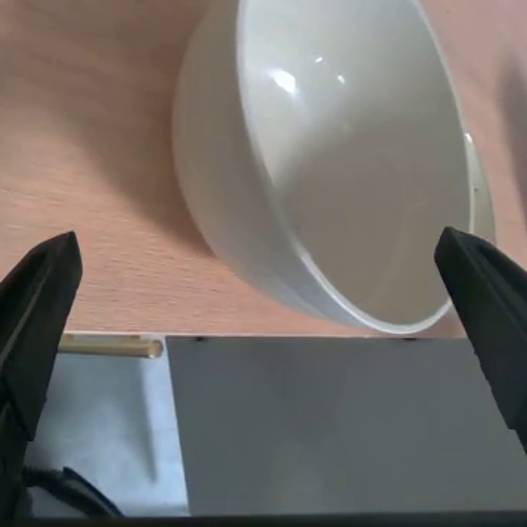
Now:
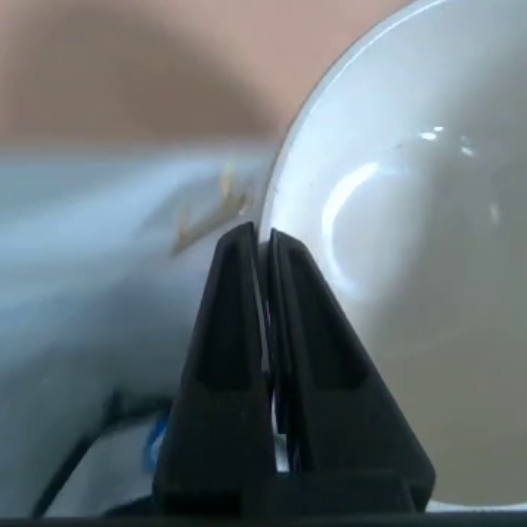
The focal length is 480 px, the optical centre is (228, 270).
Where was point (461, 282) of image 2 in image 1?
out of view
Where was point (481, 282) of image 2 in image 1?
out of view
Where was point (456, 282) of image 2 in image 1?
out of view
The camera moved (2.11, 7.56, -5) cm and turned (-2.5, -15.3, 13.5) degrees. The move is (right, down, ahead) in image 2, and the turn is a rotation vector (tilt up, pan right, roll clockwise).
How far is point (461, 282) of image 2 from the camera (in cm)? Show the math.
Same point in image 1: out of view, so can't triangulate
Depth by eye ≈ 18.4 cm
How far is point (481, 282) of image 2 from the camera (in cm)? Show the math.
Same point in image 1: out of view, so can't triangulate
Depth by eye ≈ 18.2 cm
